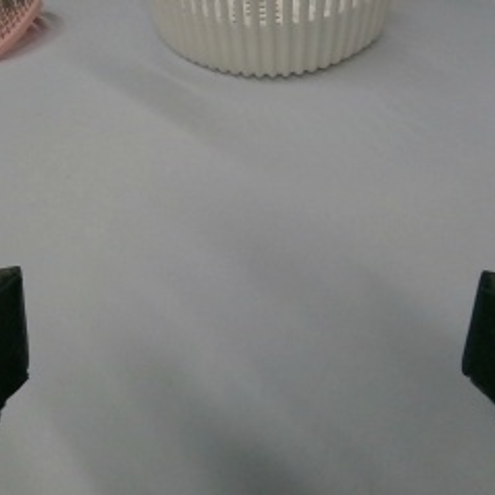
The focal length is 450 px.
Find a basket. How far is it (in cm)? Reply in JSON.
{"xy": [269, 31], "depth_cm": 22.2}
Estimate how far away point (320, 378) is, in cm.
14.4
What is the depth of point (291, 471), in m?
0.128
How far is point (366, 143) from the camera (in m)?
0.205
